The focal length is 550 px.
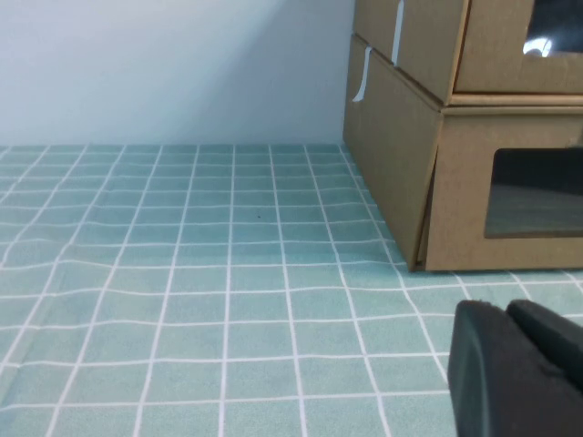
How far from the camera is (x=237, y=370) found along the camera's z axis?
1.220 ft

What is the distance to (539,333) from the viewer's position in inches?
3.91

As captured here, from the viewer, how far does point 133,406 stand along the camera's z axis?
0.34 meters

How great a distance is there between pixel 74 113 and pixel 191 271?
38.0 cm

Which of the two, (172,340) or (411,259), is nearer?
(172,340)

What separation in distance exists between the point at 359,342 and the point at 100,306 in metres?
0.20

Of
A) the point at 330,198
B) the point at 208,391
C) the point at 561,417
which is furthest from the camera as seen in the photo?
the point at 330,198

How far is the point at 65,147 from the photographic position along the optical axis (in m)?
0.75

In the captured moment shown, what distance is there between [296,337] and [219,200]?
0.830ft

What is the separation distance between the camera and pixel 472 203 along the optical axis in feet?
1.51

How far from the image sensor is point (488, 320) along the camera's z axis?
0.10 metres

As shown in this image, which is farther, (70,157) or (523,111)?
(70,157)

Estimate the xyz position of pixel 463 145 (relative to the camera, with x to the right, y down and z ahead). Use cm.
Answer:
(14.0, -6.4, 43.8)

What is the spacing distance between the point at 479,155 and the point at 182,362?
27.8 centimetres

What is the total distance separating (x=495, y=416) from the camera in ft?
0.24

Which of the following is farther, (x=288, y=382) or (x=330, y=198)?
(x=330, y=198)

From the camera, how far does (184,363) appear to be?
0.38m

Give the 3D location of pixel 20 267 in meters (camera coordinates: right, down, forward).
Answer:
(-0.228, 0.036, 0.479)

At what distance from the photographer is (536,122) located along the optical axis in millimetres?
432

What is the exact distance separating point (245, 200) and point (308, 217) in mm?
79

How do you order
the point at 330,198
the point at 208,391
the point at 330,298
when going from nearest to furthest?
the point at 208,391
the point at 330,298
the point at 330,198

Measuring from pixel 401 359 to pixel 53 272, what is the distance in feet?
0.97

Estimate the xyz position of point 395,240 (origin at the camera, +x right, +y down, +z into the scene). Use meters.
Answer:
(0.108, 0.015, 0.540)
